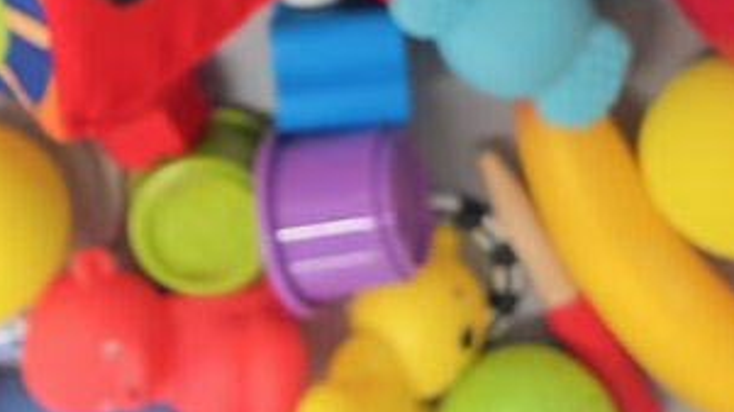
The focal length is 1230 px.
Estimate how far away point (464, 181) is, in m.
0.409
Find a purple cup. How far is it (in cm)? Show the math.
Position in the image: (347, 220)
Endpoints: (341, 136), (349, 294)
Span in pixels = sqrt((349 - 341)^2 + (294 - 136)^2) = 158 px
Actual span: about 4.7 cm
Depth = focal length * actual span / span in pixels = 1230 * 4.7 / 158 = 36.6 cm
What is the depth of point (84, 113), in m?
0.280
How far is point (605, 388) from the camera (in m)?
0.408
